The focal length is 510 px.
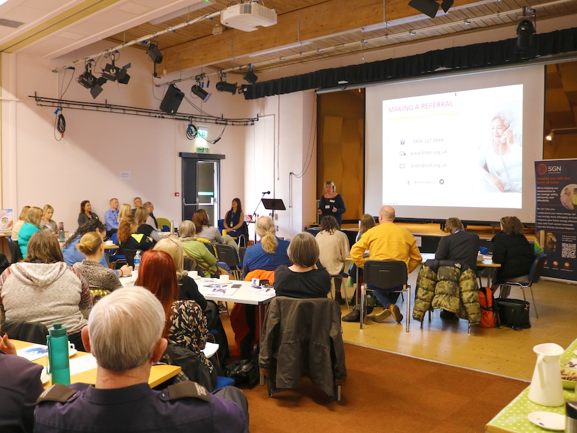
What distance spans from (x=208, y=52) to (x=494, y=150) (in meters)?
5.97

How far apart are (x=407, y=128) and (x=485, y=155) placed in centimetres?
157

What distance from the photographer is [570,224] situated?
801 centimetres

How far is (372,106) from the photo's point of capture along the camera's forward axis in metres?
10.2

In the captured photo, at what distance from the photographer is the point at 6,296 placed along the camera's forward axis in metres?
2.95

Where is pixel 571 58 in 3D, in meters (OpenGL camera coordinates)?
(4.39, 2.45, -7.95)

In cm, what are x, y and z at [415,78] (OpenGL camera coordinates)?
(237, 258, -953)

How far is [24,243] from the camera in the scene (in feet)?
21.6

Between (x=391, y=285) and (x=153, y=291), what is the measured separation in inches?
139

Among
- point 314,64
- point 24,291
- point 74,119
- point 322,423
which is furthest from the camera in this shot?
point 314,64

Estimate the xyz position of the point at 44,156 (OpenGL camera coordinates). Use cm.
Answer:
(-477, 118, -979)

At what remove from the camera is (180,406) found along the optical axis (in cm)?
137

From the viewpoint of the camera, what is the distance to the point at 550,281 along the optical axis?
28.1 ft

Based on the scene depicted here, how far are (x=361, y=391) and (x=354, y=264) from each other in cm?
276

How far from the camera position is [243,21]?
6.40 meters

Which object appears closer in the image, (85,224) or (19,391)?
(19,391)

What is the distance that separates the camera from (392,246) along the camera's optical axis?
5897 mm

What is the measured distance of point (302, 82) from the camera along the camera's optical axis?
1139 cm

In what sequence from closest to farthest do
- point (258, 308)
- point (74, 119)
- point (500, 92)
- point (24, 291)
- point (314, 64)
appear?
point (24, 291), point (258, 308), point (500, 92), point (74, 119), point (314, 64)

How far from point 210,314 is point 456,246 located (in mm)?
3057

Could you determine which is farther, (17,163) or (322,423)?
(17,163)

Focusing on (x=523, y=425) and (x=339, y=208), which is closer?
(x=523, y=425)

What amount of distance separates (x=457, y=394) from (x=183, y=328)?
243 centimetres
